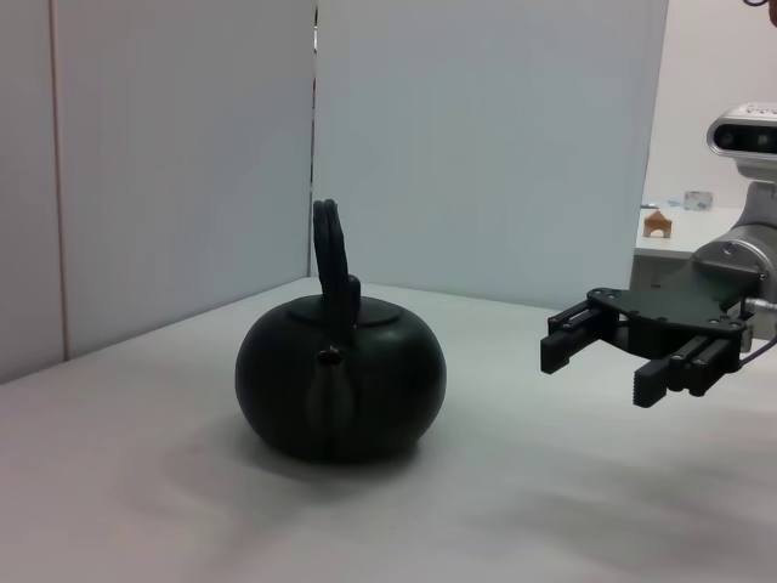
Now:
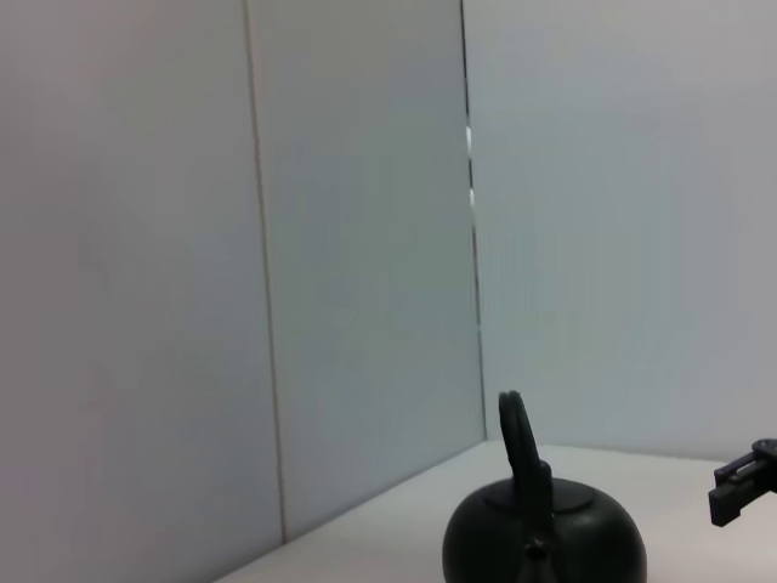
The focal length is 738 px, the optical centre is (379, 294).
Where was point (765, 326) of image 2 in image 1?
[586, 177]
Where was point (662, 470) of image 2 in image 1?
[472, 311]
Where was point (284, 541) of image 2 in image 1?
[66, 358]
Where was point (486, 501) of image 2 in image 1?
[289, 313]
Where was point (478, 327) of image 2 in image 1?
[308, 157]
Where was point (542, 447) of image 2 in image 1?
[361, 286]
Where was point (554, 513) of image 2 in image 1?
[356, 324]
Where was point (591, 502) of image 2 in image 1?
[398, 318]
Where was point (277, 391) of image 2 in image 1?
[60, 190]
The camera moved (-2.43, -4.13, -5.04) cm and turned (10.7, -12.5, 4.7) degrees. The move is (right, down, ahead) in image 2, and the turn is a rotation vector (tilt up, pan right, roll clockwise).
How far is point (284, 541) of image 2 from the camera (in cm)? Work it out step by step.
Same point in image 1: (66, 358)
Lens distortion: small
With the camera's turn undone = (66, 358) rotated by (-10.7, 12.5, -4.7) degrees = (247, 511)
Shift in x = 247 - 284 = -37 px
Pixels from centre = 247 - 379 = -132 px
Depth = (focal length × move right - pixels from centre × move ahead) / shift = (738 × (-2.43) - (-132) × (-5.04)) / (-37) = (-1793.34 - 665.28) / (-37) = -2458.62 / (-37) = 66.4 cm
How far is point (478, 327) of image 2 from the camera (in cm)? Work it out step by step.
Same point in image 1: (308, 157)
Lens distortion: small
With the camera's turn undone = (308, 157) rotated by (-10.7, 12.5, -4.7) degrees = (465, 296)
Shift in y = 296 - 327 = -31 px
Pixels from centre = 296 - 294 = 2 px
Depth = (focal length × move down - pixels from centre × move ahead) / shift = (738 × (-4.13) - 2 × (-5.04)) / (-31) = (-3047.94 - (-10.08)) / (-31) = -3037.86 / (-31) = 98.0 cm
